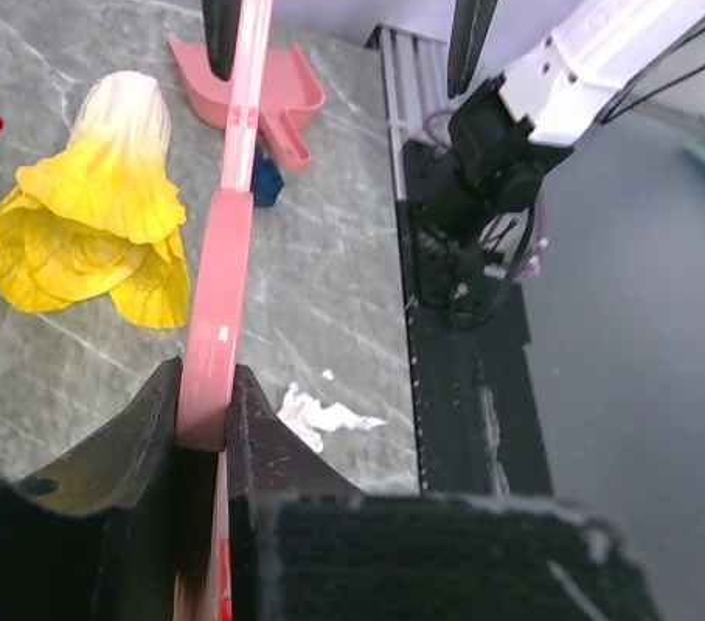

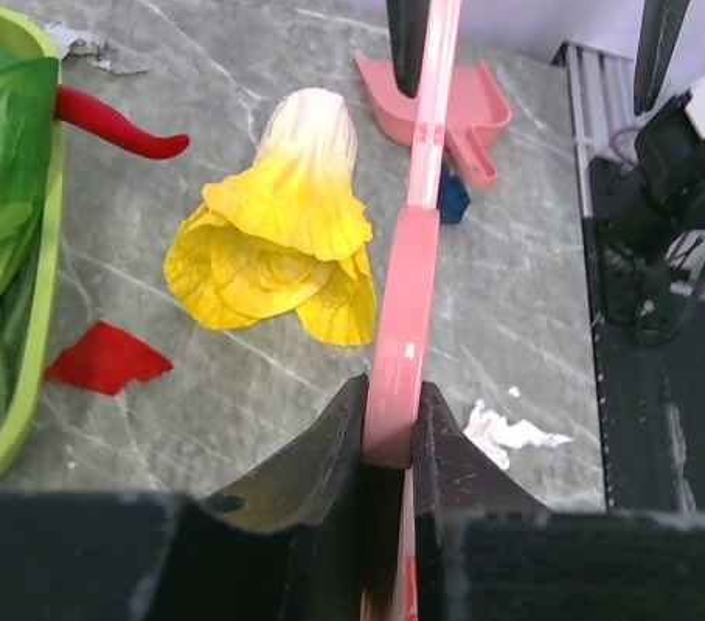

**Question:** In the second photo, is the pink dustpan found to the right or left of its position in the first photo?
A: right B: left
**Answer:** A: right

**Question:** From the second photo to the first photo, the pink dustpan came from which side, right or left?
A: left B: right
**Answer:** B: right

